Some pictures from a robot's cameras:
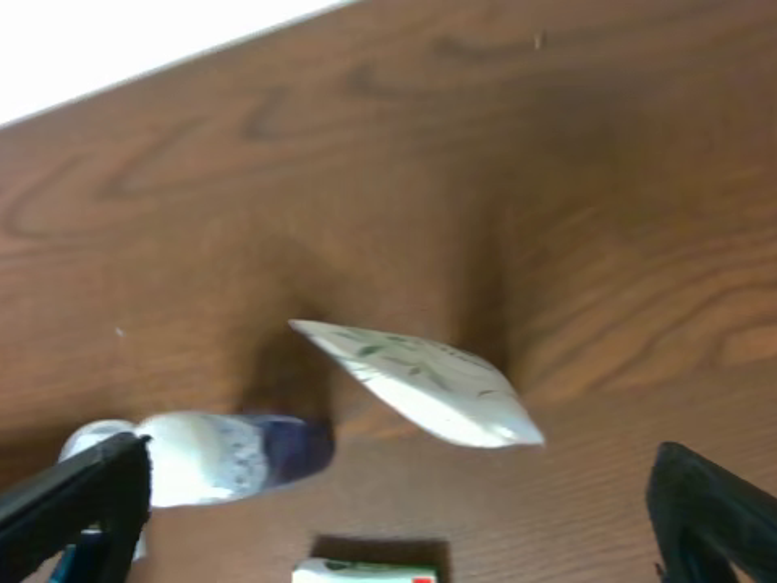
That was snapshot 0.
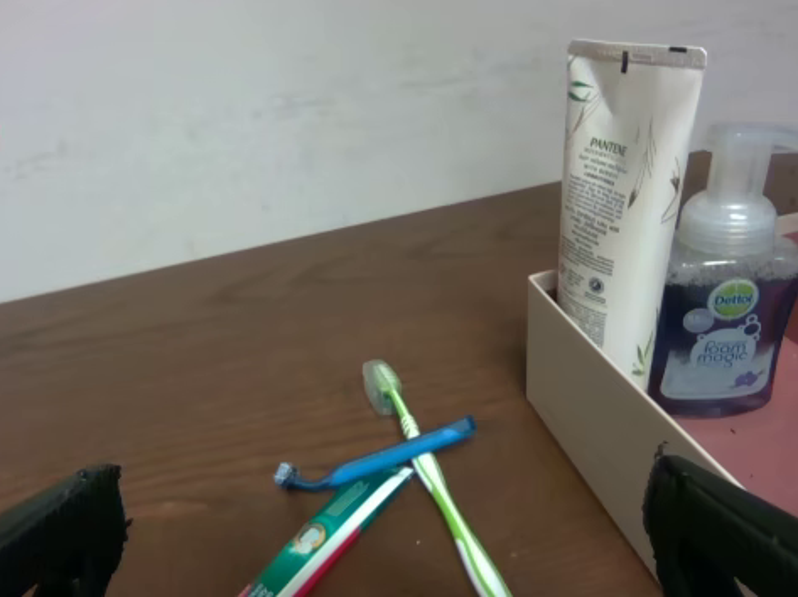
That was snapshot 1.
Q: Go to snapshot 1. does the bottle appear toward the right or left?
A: Right
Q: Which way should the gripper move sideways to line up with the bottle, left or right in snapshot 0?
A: Left
